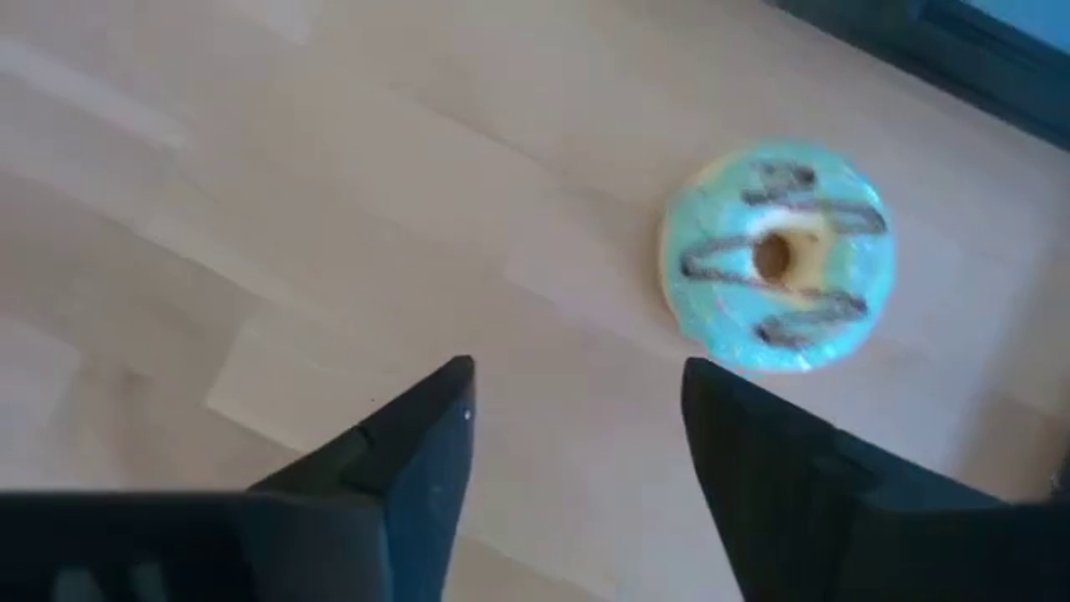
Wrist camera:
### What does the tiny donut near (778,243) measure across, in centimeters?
Something like 7.6 centimeters.

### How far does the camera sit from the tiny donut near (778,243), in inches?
Looks like 7.3 inches.

